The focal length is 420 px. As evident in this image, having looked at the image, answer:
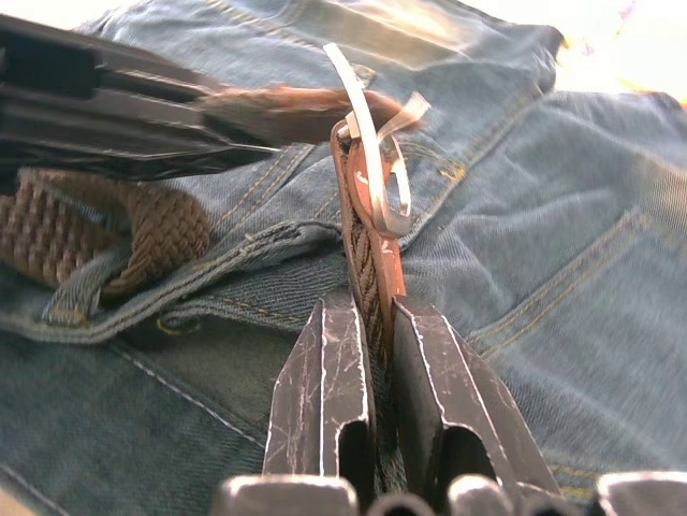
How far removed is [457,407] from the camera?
0.061 metres

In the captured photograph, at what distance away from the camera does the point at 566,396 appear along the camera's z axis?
0.487 ft

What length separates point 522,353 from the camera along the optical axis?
155 mm

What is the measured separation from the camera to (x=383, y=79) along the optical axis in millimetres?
275

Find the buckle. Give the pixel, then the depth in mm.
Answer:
[370, 161], 97 mm

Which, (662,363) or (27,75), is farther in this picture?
(662,363)

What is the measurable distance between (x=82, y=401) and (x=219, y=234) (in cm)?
6.7

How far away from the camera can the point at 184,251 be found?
0.133m

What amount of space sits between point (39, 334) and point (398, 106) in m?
0.121

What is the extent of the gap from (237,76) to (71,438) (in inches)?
7.79

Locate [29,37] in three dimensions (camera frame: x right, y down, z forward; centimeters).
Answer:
(-7.3, -5.0, 9.6)

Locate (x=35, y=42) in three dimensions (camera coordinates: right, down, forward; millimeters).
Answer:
(-72, -49, 97)

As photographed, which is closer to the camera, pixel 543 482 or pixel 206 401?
pixel 543 482

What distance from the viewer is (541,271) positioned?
0.182m

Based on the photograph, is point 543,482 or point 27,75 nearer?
point 543,482

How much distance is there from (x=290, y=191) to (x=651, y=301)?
167 mm

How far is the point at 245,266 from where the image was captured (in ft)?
0.438

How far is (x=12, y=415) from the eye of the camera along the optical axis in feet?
0.363
